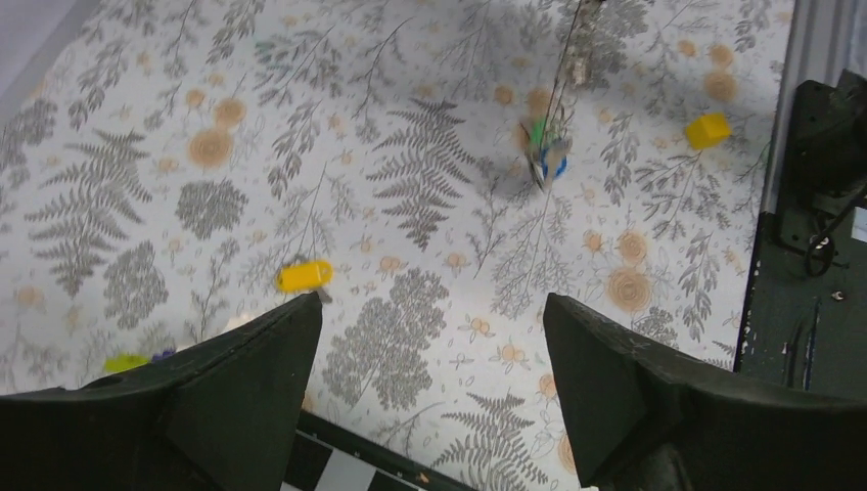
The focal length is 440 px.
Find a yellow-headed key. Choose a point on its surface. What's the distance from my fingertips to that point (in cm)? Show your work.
Where the fingertips would meet: at (429, 305), depth ≈ 14.9 cm
Yellow-headed key: at (305, 276), depth ≈ 38.0 cm
Forward = object depth - fingertip depth = 38.0 - 14.9 = 23.1 cm
Right of the fingertips ≈ -11.1 cm
Down from the fingertips ≈ 0.4 cm
Straight-line distance = √(forward² + right² + down²) = √(23.1² + (-11.1)² + 0.4²) = 25.6 cm
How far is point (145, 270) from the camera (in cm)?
37.8
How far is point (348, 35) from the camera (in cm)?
45.7
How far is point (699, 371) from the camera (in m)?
0.081
